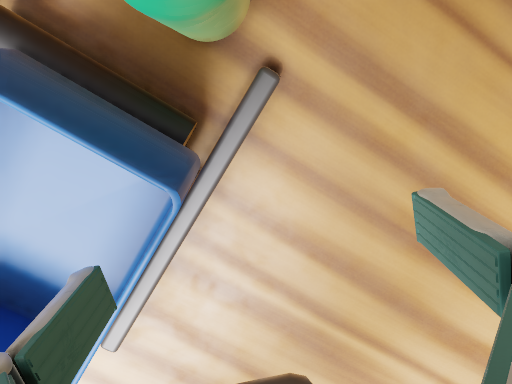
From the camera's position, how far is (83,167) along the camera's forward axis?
0.271 meters

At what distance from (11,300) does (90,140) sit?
208 mm

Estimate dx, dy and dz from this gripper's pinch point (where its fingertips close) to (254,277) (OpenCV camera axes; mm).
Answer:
(-2, 53, 178)

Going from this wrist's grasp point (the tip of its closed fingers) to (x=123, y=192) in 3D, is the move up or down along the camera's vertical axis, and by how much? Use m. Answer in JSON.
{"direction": "up", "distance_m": 0.027}

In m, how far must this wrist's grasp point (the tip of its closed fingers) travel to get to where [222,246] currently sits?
0.172

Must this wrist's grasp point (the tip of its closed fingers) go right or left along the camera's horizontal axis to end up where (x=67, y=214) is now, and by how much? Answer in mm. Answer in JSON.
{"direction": "left", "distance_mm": 145}

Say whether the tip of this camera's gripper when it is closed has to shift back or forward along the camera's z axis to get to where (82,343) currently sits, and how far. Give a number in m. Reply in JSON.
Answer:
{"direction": "back", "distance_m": 0.025}

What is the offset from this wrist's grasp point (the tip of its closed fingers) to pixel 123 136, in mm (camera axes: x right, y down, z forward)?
(-77, -60, 42)

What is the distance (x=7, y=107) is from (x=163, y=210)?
128mm

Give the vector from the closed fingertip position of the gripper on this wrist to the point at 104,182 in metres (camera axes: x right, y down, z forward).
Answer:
(-0.114, -0.035, 0.104)

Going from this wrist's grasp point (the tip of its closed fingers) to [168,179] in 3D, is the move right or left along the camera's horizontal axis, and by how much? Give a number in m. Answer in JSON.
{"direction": "left", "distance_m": 0.047}

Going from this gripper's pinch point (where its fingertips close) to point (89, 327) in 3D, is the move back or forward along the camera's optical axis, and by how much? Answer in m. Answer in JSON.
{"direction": "back", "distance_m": 0.019}

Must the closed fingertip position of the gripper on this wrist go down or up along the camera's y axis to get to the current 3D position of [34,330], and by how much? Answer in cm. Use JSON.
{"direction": "down", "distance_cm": 2.0}

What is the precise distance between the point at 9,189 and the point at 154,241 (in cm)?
15.4

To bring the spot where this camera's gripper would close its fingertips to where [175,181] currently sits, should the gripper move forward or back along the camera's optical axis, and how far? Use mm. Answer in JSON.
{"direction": "forward", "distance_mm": 27}

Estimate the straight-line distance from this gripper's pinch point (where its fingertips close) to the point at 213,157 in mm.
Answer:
139

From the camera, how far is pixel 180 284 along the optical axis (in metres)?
0.350

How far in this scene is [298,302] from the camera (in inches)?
14.12

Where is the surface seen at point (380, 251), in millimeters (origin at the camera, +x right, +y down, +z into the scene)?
(116, 56, 343)

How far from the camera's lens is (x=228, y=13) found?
188 mm
